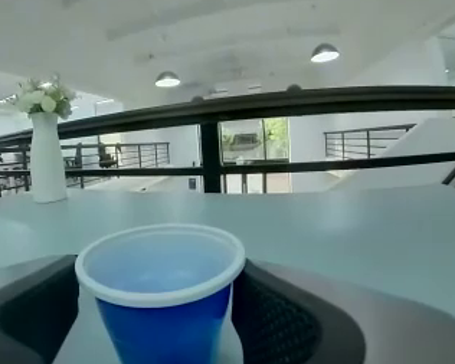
### Pixel (45, 160) is how far from pixel (132, 26)?
A: 5.0 m B: 8.7 m
A

### the camera and pixel (219, 103) more than 0.9 m apart?
A: Yes B: No
B

### How far away does pixel (122, 52) sit from the point where this was shot?
A: 4.6 m B: 2.8 m
A

### Relative to the camera, is pixel (45, 160) farther off than pixel (132, 26)?
A: No B: Yes
A

### Can you tell if pixel (51, 95) is closer to the camera than pixel (323, 39)?
A: No B: Yes
B

